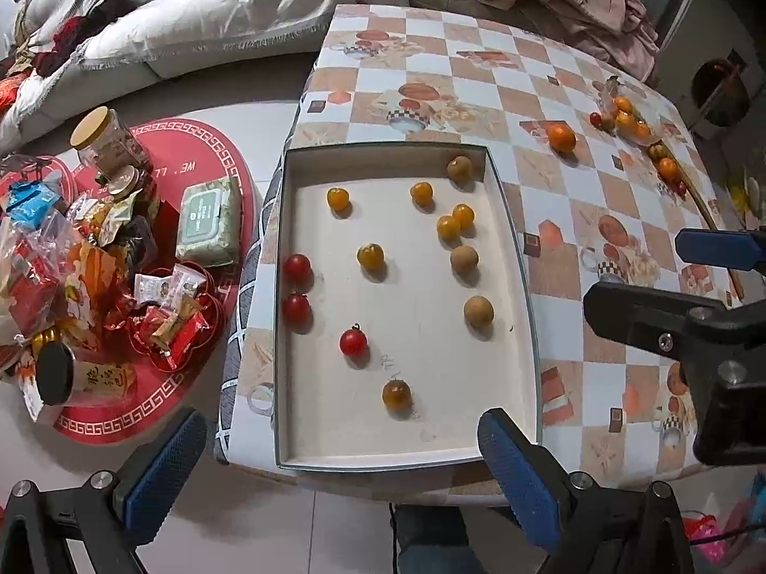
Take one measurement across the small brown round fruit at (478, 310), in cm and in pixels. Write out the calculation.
Actual size ≈ 2.7 cm
Opposite edges: (478, 295), (478, 328)
Size in the image = 328 - 295 = 33 px
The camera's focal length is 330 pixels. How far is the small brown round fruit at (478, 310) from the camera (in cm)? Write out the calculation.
Depth = focal length · actual size / size in the image = 330 · 2.7 / 33 = 27.0 cm
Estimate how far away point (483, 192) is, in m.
0.305
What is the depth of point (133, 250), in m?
0.470
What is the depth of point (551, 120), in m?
0.328
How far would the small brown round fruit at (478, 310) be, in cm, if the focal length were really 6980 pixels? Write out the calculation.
Depth = focal length · actual size / size in the image = 6980 · 2.7 / 33 = 571.1 cm
